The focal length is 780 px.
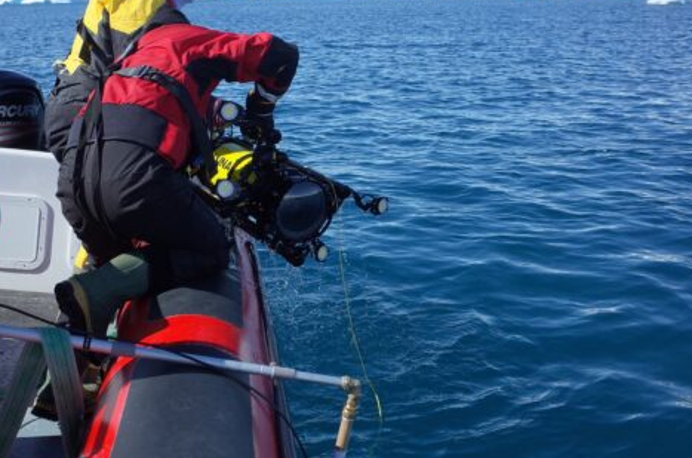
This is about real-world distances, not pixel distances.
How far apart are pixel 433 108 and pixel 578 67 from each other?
27.2 feet

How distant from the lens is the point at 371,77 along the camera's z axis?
1986 centimetres

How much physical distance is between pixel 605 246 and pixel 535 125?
6236mm

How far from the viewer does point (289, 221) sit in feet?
11.2

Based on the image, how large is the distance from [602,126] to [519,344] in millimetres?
8253

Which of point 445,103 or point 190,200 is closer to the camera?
point 190,200

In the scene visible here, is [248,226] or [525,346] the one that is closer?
[248,226]

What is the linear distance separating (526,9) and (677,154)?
75.0 m

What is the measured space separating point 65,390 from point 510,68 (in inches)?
808

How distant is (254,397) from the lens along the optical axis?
8.28 feet

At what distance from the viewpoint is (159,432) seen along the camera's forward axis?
2143 mm

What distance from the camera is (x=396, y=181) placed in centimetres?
944

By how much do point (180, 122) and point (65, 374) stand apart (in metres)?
1.05

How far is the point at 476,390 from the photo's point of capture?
4.56m

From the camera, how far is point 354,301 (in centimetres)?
565

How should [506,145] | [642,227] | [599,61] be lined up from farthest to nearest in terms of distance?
[599,61]
[506,145]
[642,227]

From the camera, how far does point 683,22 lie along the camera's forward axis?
44457 mm

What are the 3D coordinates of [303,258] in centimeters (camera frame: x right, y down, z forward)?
(-20, 14, 362)

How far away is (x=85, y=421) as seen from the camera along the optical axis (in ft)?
8.98

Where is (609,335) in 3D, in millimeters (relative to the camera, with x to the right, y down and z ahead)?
(1745, 708, 5337)

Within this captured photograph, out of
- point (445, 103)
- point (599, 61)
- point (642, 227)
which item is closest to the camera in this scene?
point (642, 227)

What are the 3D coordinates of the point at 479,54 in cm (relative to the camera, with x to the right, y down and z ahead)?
(449, -592, 2687)
